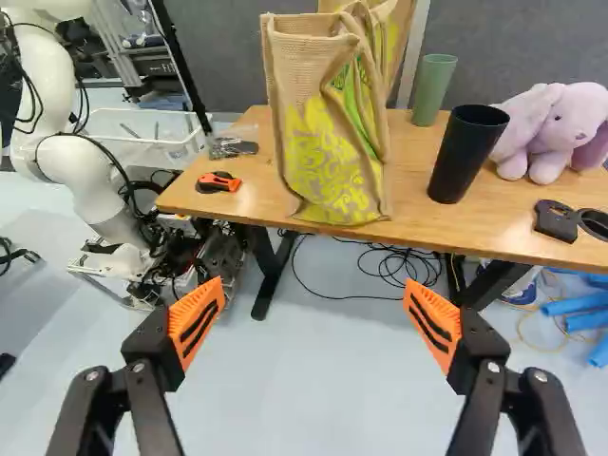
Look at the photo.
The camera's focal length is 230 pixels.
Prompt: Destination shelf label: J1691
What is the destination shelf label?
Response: J1691

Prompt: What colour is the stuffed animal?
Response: Light purple

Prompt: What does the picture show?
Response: A robot gripper with orange fingertips faces a wooden table holding a burlap bag, two cups, a stuffed animal and a few small items.

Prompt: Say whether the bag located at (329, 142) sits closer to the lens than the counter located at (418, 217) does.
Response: yes

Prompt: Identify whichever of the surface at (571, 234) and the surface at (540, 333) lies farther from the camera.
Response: the surface at (540, 333)

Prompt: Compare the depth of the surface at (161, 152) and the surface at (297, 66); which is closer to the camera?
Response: the surface at (297, 66)

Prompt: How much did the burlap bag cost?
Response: Can't tell from the photo

